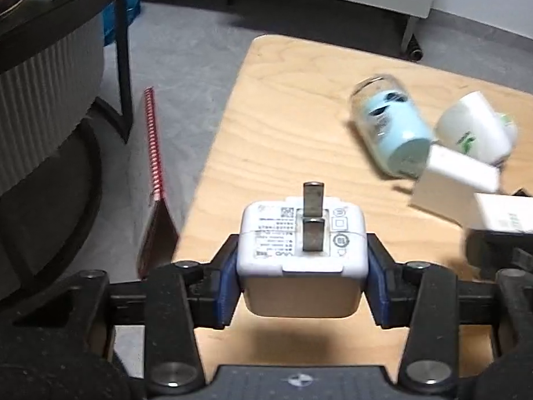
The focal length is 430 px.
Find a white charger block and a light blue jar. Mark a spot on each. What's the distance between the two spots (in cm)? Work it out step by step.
White charger block: at (448, 183), depth ≈ 24.0 cm
Light blue jar: at (393, 130), depth ≈ 26.1 cm
Difference across the image ≈ 4.2 cm
Depth difference = 26.1 − 24.0 = 2.1 cm
Distance = √(difference across the image² + depth difference²) = √(4.2² + 2.1²) = 4.7 cm
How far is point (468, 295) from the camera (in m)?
0.092
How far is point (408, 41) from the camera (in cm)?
116.6
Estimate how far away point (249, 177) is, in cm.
25.2
